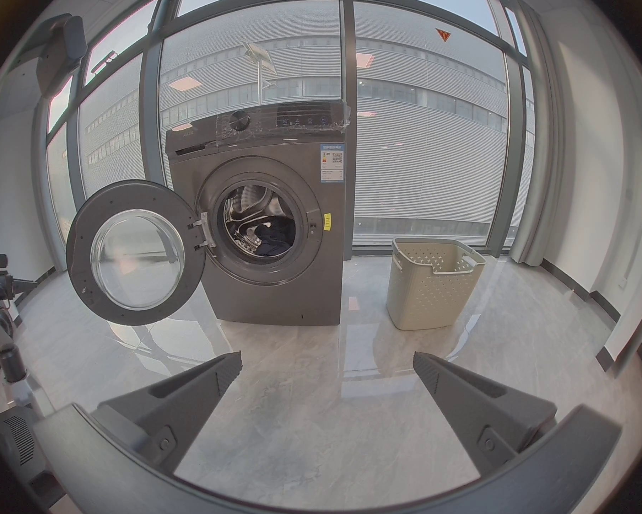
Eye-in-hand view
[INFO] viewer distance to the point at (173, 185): 51.2 cm.
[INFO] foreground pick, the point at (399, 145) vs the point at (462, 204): The point at (399, 145).
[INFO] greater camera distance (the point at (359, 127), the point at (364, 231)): The point at (364, 231).
